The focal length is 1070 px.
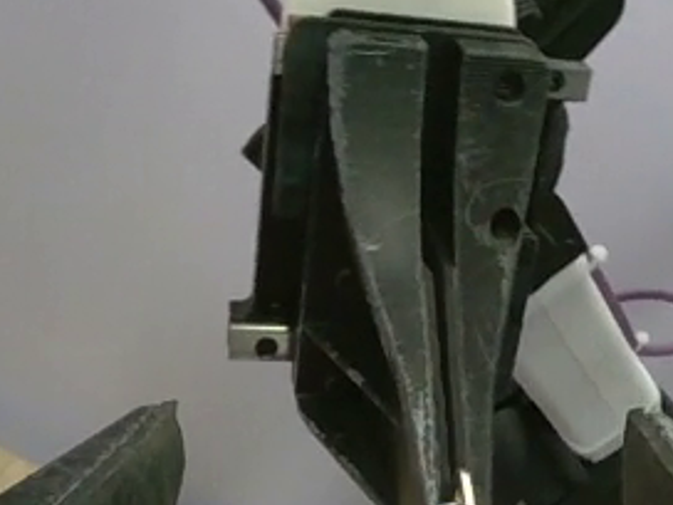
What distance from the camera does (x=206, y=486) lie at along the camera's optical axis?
1011mm

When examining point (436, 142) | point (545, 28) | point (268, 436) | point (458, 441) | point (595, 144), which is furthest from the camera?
point (268, 436)

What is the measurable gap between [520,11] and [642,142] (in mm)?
515

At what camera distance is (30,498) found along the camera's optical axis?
10.9 cm

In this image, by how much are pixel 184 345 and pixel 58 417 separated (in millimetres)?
135

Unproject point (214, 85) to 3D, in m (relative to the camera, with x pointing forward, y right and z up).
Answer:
(0.839, -0.092, 0.129)

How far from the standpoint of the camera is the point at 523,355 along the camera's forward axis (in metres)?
0.493

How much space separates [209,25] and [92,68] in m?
0.098

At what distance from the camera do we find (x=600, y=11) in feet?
1.154

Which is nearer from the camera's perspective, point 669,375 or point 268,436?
point 669,375

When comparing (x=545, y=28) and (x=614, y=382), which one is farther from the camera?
(x=614, y=382)

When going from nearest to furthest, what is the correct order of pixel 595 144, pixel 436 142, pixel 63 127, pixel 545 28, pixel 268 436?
pixel 436 142, pixel 545 28, pixel 595 144, pixel 63 127, pixel 268 436

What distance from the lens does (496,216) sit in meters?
0.253

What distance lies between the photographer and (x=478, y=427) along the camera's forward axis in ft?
0.751

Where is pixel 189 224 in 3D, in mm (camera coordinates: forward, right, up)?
(893, -118, 24)

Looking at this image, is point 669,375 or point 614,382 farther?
point 669,375

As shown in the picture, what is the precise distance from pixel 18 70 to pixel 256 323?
624 mm

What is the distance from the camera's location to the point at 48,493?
0.110 m

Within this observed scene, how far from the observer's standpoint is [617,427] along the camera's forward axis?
1.780ft

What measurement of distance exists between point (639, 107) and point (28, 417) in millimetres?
600

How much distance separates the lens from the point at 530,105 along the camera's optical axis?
0.821ft

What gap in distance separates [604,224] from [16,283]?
49.5cm

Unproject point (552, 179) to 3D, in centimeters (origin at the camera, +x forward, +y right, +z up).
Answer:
(29.8, 6.2, 2.1)
